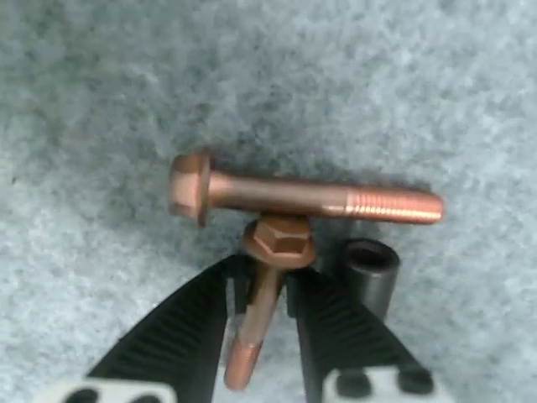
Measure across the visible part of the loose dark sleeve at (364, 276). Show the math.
Real size ~ 1.7 cm
Opposite edges: (333, 267), (393, 285)
Apparent size = sqrt((393 - 333)**2 + (285 - 267)**2) = 63 px
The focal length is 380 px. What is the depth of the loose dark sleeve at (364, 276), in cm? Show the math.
Depth = focal length * real size / apparent size = 380 * 1.7 / 63 = 10.3 cm
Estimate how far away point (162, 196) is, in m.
0.109
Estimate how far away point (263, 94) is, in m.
0.096
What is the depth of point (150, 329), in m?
0.092
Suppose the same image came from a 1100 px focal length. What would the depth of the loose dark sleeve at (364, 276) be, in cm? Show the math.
Depth = focal length * real size / apparent size = 1100 * 1.7 / 63 = 29.7 cm
